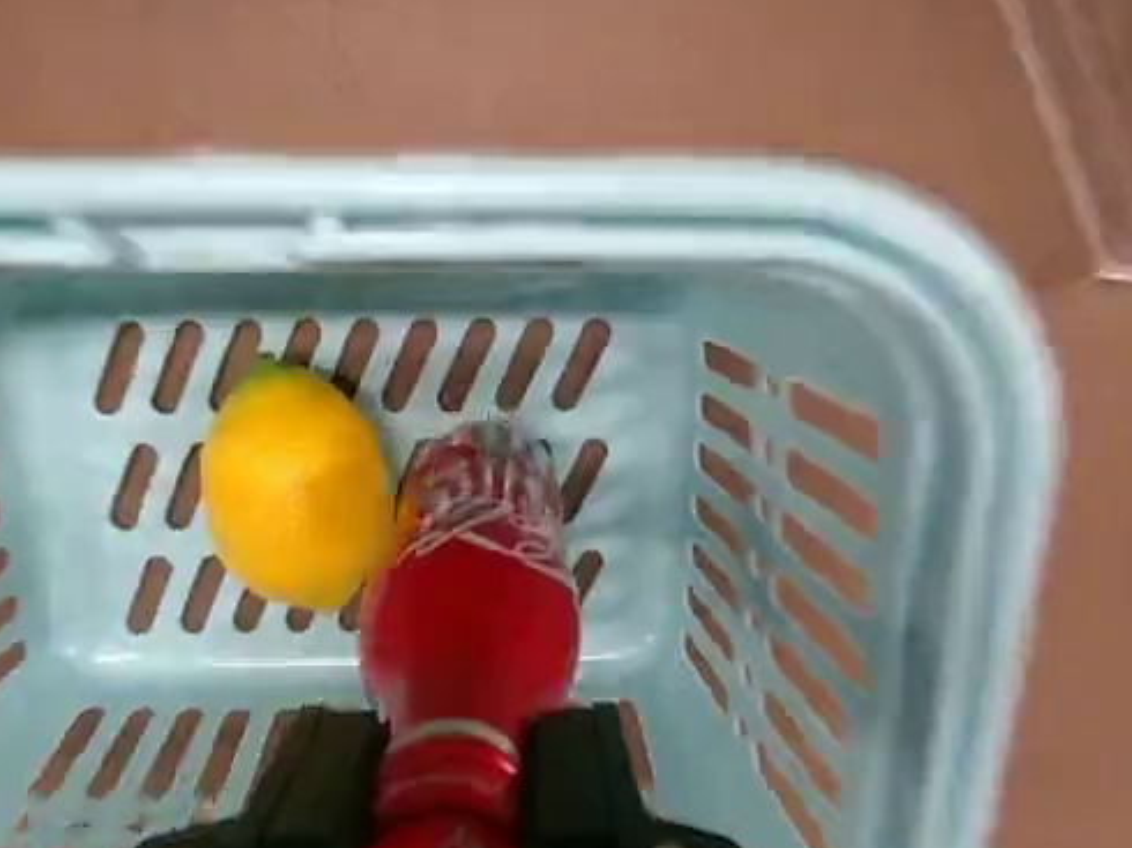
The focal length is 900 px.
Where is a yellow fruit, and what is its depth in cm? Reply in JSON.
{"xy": [294, 481], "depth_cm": 29.4}
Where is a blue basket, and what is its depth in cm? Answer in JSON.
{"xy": [463, 192], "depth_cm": 15.3}
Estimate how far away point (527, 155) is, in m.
0.320
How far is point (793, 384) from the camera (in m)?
0.247
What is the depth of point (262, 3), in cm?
30.3
